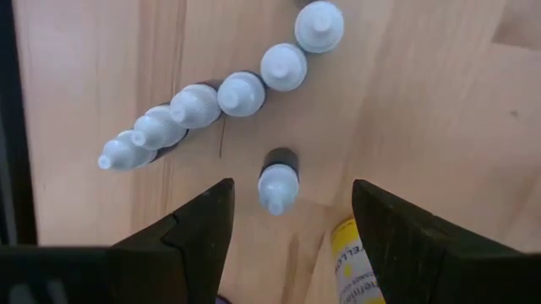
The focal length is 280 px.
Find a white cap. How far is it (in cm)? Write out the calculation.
Pixel: (319, 18)
Edge pixels: (295, 27), (343, 27)
Apparent size = 343 − 295 = 48 px
Actual size ≈ 1.6 cm
Depth = focal length × actual size / apparent size = 280 × 1.6 / 48 = 9.3 cm
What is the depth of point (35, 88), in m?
0.15
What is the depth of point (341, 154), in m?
0.14
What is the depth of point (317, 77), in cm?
13.3
